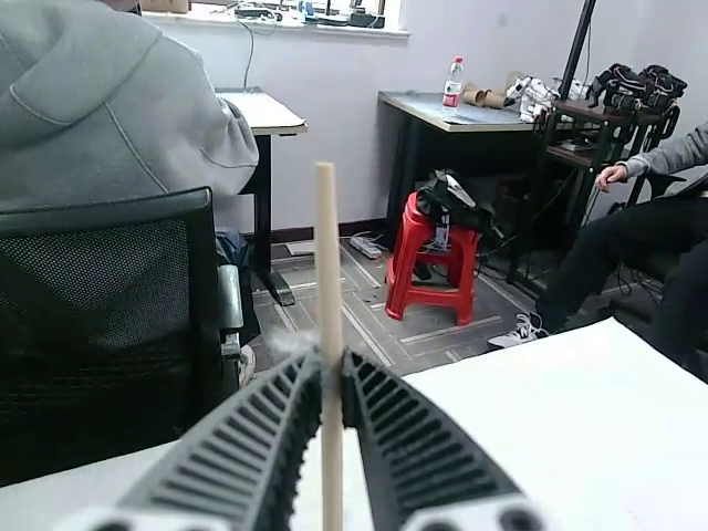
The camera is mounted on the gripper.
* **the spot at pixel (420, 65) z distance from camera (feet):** 8.1
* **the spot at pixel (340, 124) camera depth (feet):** 8.0
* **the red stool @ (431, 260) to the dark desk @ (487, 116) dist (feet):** 2.4
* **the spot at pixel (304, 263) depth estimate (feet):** 7.4
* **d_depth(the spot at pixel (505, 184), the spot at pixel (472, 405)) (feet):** 6.6
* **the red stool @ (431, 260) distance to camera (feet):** 7.0
